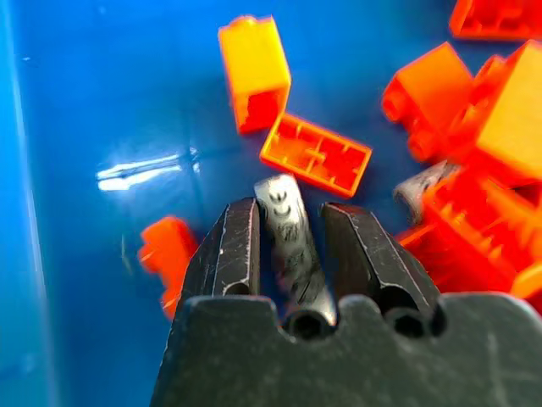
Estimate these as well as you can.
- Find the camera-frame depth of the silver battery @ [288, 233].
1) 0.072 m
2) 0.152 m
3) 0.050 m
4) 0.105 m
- 4)
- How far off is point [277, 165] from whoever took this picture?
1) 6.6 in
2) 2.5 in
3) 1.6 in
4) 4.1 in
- 4)
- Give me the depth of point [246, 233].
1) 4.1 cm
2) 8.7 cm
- 2)
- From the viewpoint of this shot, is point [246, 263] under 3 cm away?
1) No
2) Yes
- 1)
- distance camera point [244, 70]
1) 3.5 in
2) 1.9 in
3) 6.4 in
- 1)
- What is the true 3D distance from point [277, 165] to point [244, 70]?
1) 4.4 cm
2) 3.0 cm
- 2)
